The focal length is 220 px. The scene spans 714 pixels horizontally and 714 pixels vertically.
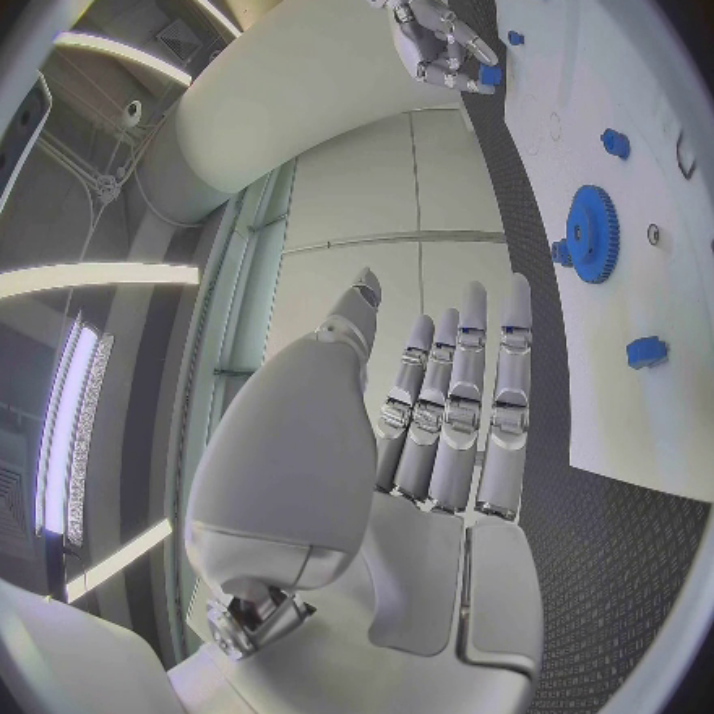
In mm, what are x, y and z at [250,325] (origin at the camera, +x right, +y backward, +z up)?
(-700, -1358, 172)

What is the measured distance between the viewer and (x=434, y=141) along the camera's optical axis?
1.072m

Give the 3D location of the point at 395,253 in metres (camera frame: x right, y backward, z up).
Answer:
(0.190, -1.048, 0.408)

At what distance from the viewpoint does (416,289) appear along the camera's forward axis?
0.984 m

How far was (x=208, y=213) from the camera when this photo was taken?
1.363m

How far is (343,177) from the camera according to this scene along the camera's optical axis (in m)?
1.241

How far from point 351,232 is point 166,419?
1499 mm

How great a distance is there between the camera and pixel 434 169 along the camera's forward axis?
1.045 metres

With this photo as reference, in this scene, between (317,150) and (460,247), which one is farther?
(317,150)

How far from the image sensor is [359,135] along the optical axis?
127.0 cm

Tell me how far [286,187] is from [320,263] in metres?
0.762

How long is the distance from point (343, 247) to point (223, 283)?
0.898 m

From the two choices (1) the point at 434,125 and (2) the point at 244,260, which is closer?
(1) the point at 434,125

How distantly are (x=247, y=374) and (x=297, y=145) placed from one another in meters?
1.236

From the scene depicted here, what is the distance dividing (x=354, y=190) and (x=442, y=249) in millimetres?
607

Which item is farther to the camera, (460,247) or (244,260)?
(244,260)

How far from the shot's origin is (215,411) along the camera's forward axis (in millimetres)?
1342

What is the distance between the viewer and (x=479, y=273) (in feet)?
2.960

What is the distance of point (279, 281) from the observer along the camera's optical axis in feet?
4.146

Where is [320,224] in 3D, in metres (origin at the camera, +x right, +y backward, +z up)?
(-0.214, -1.233, 0.637)

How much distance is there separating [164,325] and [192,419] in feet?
1.990
